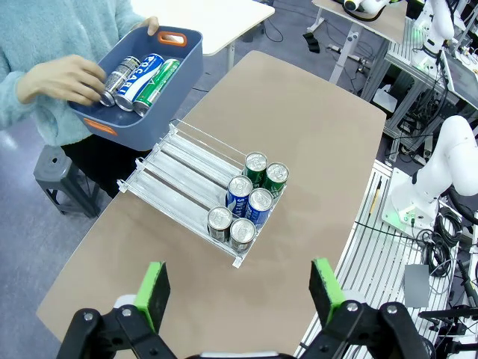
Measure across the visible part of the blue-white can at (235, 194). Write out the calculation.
Real size ≈ 4.5 cm
Edges: (227, 192), (248, 198)
Size in the image = √((248 − 227)² + (198 − 192)²) = 22 px
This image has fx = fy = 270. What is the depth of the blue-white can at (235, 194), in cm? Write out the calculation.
Distance from the camera = focal length × real size / size in the image = 270 × 4.5 / 22 = 55.2 cm
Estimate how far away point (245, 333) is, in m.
0.549
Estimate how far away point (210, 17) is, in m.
1.125
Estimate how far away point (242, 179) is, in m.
0.572
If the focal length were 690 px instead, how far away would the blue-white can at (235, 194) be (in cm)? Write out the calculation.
Distance from the camera = focal length × real size / size in the image = 690 × 4.5 / 22 = 141.1 cm
